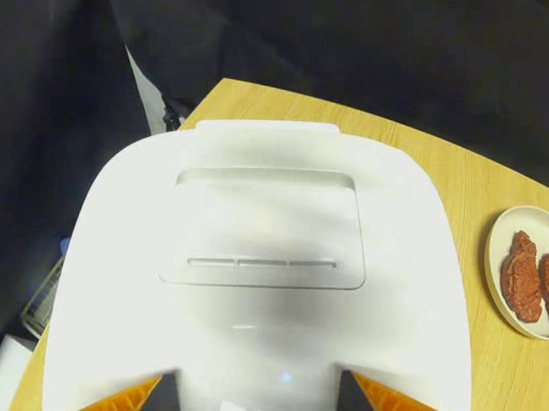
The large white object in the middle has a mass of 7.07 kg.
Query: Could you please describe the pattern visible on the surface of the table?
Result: The table has a light wood-grain pattern.
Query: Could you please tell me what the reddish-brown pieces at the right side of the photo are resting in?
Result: The reddish-brown pieces are in a pale, round dish.
Query: distance camera point (133, 251)
Result: about 18.2 cm
Query: distance from camera to point (458, 62)?
Result: about 43.0 cm
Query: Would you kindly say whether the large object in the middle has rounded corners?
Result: Yes, the large object in the middle has rounded corners.
Query: How far away does the point at (258, 288) sit from the point where this was shot?
Result: about 17.3 cm
Query: How far from the camera would you say point (184, 307) is?
Result: about 16.5 cm
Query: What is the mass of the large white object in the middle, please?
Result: The large white object has a mass of 7.07 kg.
